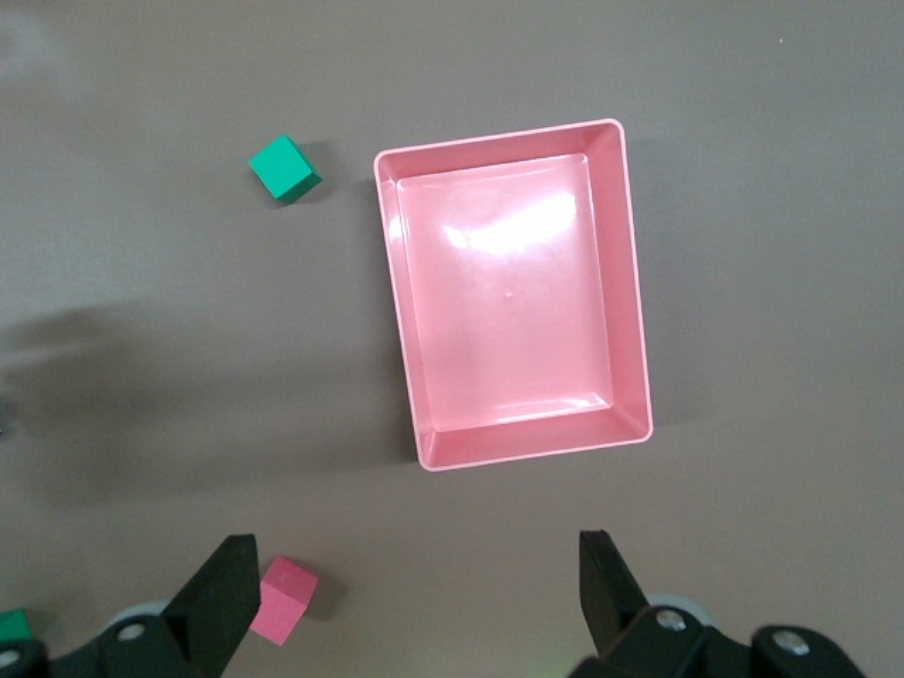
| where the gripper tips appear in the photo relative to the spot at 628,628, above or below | above |
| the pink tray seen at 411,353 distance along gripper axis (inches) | 17 |
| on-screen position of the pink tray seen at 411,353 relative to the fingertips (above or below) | above |
